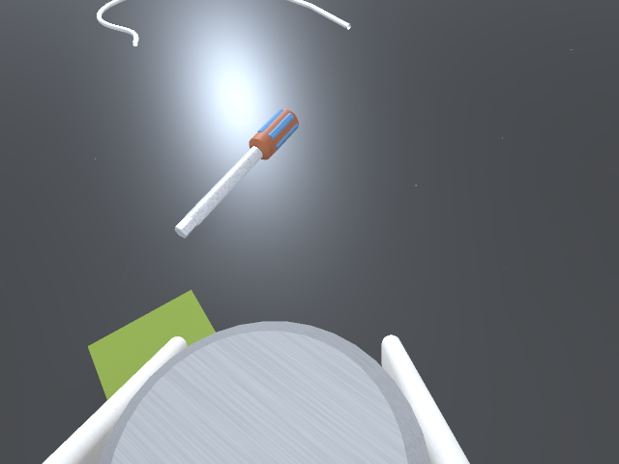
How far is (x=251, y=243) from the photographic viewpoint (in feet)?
0.88

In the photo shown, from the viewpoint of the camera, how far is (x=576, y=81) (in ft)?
1.11

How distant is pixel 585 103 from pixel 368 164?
6.27 inches

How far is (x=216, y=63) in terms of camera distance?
389mm

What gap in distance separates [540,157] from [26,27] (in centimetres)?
47.2

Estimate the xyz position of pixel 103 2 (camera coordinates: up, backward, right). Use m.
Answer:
(0.233, -0.476, -0.208)

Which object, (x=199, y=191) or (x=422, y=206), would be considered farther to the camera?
(x=199, y=191)

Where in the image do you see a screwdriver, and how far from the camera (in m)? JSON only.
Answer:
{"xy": [257, 152], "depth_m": 0.297}

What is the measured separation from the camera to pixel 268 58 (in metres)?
0.39

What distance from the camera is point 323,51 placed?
1.274 ft

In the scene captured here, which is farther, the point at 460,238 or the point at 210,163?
the point at 210,163

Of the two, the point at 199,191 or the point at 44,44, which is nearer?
the point at 199,191

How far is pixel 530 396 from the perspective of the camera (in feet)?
0.67

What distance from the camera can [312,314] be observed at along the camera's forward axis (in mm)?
236

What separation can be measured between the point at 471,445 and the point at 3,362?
223 millimetres

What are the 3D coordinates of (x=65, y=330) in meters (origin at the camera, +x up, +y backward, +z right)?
(-0.050, -0.241, -0.125)

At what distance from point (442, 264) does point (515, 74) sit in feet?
0.61

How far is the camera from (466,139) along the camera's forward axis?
1.013ft
